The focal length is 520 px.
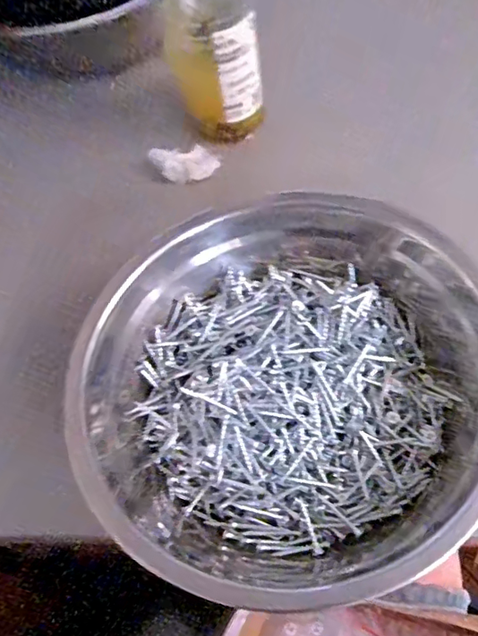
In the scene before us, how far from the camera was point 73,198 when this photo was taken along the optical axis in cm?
59.1

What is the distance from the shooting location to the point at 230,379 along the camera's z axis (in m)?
0.316

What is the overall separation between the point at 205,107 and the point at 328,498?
334 mm

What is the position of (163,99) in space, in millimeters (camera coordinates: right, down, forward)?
(-68, -207, 579)

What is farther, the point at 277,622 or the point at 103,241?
the point at 103,241

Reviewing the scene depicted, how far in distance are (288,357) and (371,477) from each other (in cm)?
8.9

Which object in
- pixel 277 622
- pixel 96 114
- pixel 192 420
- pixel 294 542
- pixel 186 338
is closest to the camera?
pixel 294 542

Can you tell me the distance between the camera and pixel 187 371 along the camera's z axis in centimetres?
34.1

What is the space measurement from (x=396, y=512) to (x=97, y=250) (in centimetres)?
44.6

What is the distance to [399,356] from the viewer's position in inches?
13.10

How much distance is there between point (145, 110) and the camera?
0.584m

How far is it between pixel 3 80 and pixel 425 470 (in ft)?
1.717

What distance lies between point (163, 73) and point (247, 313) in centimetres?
31.9

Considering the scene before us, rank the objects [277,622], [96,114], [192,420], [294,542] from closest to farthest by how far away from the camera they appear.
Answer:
[294,542] < [192,420] < [277,622] < [96,114]

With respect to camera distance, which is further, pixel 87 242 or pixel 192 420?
pixel 87 242

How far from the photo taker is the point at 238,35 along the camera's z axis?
419 millimetres

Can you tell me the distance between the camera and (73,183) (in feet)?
1.949

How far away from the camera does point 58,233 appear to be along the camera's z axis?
23.18 inches

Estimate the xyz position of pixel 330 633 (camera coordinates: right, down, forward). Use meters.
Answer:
(0.073, 0.257, 0.382)

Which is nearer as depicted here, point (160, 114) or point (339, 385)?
point (339, 385)

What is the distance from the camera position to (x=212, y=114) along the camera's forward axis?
0.475 m

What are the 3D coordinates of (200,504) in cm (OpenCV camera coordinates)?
(-2.3, 11.4, 30.8)

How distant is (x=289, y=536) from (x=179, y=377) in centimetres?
12.1
